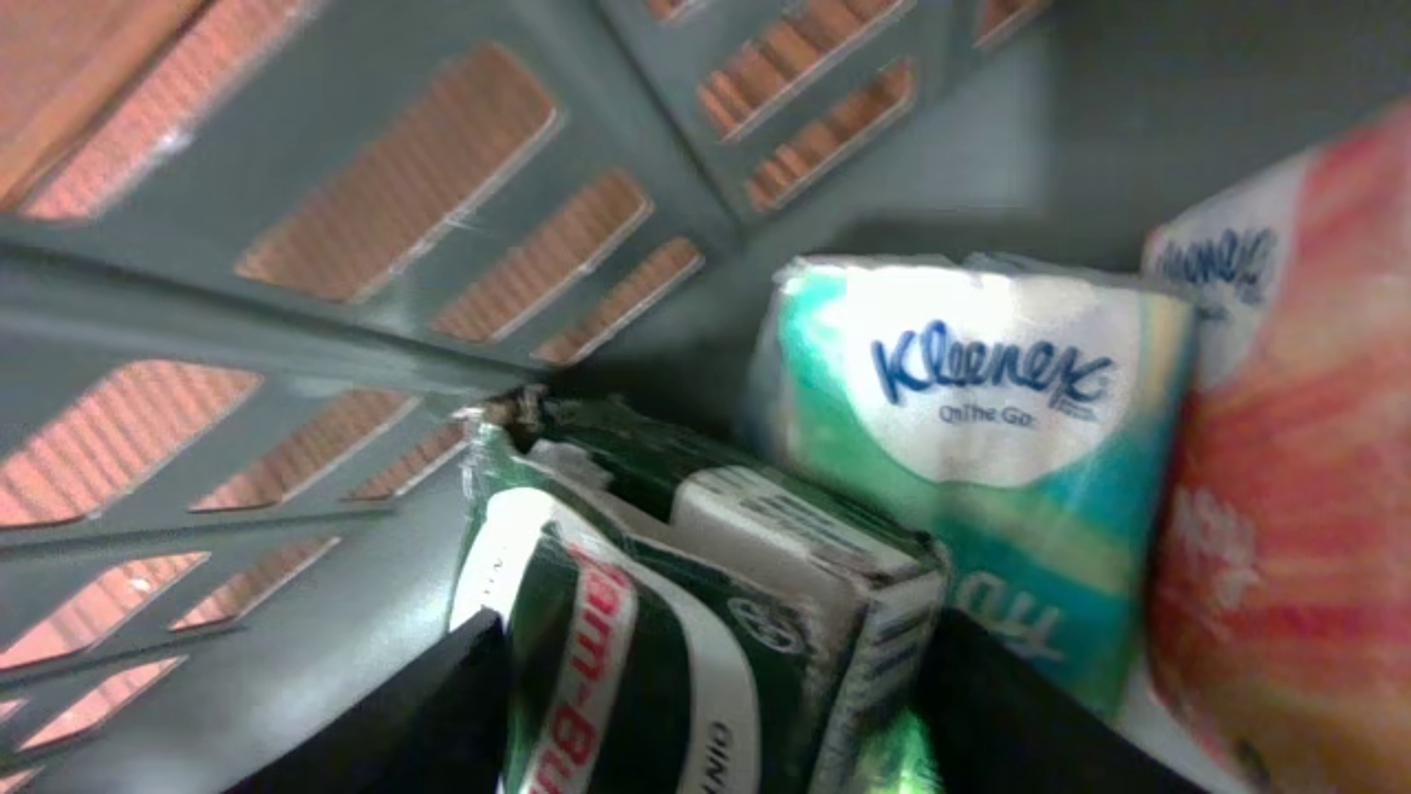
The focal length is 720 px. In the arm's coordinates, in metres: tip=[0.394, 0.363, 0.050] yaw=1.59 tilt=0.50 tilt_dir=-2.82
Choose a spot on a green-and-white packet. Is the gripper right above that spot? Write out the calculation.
Green-and-white packet: at (664, 640)
Where the gripper would land: (702, 651)
Error right in the image ≈ 0.000 m
Error up in the image ≈ 0.010 m
Image right, in the arm's axes = (cos(yaw), sin(yaw)) = (cos(1.59), sin(1.59)) = (-0.019, 1.000)
Image up, in the arm's axes = (-sin(yaw), cos(yaw)) = (-1.000, -0.019)
Move = error right × image right + error up × image up = 0.000 × (-0.019, 1.000) + 0.010 × (-1.000, -0.019) = (-0.010, 0.000) m
Goal = tip + move = (0.394, 0.363) + (-0.010, 0.000) = (0.384, 0.363) m
Length of the move = √((-0.010)² + 0.000²) = 0.010 m
Lined up (within 0.02 m)? 0.010 < 0.02, so yes
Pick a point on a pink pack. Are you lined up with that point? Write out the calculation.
Pink pack: at (1301, 486)
Where the gripper would land: (702, 651)
Error right in the image ≈ 0.063 m
Error up in the image ≈ 0.026 m
Image right, in the arm's axes = (cos(yaw), sin(yaw)) = (cos(1.59), sin(1.59)) = (-0.019, 1.000)
Image up, in the arm's axes = (-sin(yaw), cos(yaw)) = (-1.000, -0.019)
Move = error right × image right + error up × image up = 0.063 × (-0.019, 1.000) + 0.026 × (-1.000, -0.019) = (-0.027, 0.063) m
Goal = tip + move = (0.394, 0.363) + (-0.027, 0.063) = (0.367, 0.426) m
Length of the move = √((-0.027)² + 0.063²) = 0.069 m
Lined up (within 0.02 m)? 0.069 ≥ 0.02, so no
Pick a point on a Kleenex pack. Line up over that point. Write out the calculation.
Kleenex pack: at (993, 442)
Where the gripper would land: (702, 651)
Error right in the image ≈ 0.036 m
Error up in the image ≈ 0.029 m
Image right, in the arm's axes = (cos(yaw), sin(yaw)) = (cos(1.59), sin(1.59)) = (-0.019, 1.000)
Image up, in the arm's axes = (-sin(yaw), cos(yaw)) = (-1.000, -0.019)
Move = error right × image right + error up × image up = 0.036 × (-0.019, 1.000) + 0.029 × (-1.000, -0.019) = (-0.030, 0.035) m
Goal = tip + move = (0.394, 0.363) + (-0.030, 0.035) = (0.364, 0.398) m
Length of the move = √((-0.030)² + 0.035²) = 0.046 m
Lined up before moving (within 0.02 m)? 0.046 ≥ 0.02, so no
